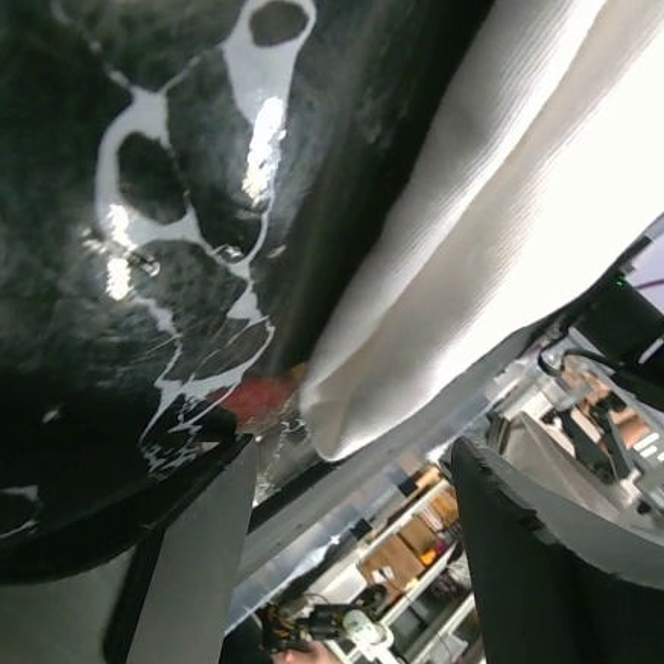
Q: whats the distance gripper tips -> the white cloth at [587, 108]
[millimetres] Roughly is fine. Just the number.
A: 95
